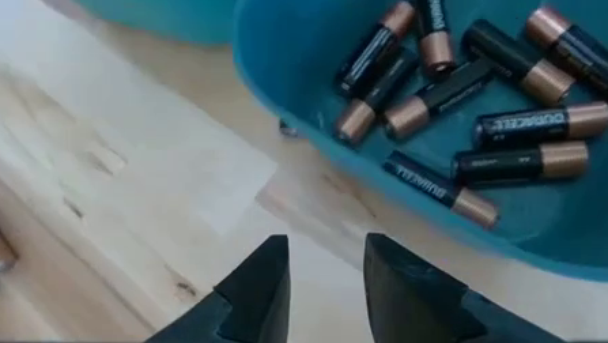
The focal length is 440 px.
the spot at (263, 40) camera depth - 15.5 centimetres.
the spot at (6, 270) depth from viewpoint - 22.1 centimetres.
the spot at (234, 117) distance from viewpoint - 22.5 centimetres.
the spot at (180, 6) depth estimate - 19.5 centimetres.
range to the spot at (263, 37) - 15.5 centimetres.
3D distance between the spot at (6, 270) and the spot at (121, 139) - 9.1 centimetres.
the spot at (94, 109) distance from lens - 24.2 centimetres.
the spot at (121, 139) camera distance - 23.3 centimetres.
